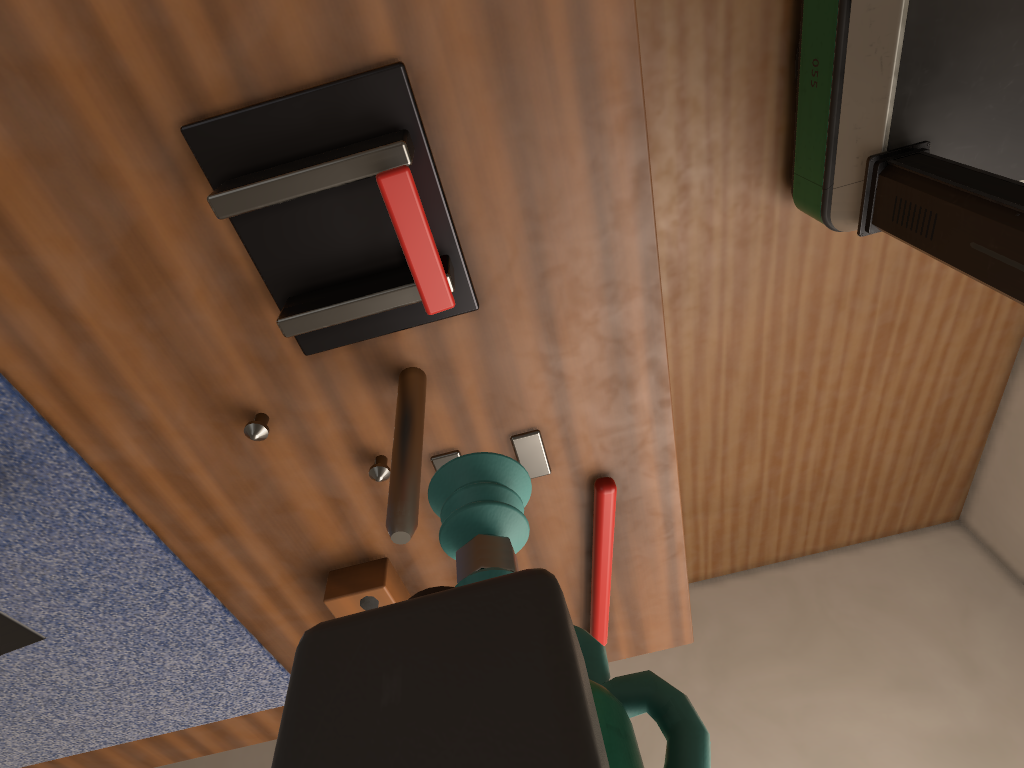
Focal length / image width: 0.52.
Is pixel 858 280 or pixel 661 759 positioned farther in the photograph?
pixel 661 759

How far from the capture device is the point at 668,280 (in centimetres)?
128.9

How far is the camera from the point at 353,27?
13.24 inches

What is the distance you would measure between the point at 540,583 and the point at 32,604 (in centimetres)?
76.7

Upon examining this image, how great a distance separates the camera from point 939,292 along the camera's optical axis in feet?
4.551

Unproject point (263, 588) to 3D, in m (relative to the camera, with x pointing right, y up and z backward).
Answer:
(-0.280, -0.230, -0.623)

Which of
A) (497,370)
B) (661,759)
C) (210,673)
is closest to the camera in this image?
(497,370)

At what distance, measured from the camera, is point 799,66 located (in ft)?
3.349

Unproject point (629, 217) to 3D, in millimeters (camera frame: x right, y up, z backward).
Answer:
(90, 127, -422)

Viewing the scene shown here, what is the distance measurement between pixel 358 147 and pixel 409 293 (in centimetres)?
9.8

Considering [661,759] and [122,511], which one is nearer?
[122,511]

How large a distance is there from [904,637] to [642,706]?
6.927 ft

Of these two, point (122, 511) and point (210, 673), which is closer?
point (122, 511)

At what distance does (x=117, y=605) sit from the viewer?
60.5cm

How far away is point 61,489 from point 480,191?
46.7cm

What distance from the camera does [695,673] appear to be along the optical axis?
1.745 metres

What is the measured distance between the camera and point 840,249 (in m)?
1.290

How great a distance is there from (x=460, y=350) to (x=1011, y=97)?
3.394ft

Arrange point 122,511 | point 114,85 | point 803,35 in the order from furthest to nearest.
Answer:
point 803,35, point 122,511, point 114,85

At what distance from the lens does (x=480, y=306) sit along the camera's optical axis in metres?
0.452

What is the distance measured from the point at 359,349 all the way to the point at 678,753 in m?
0.421

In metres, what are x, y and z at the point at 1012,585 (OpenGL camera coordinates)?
(1.564, -0.630, -1.728)

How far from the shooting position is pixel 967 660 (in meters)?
1.598
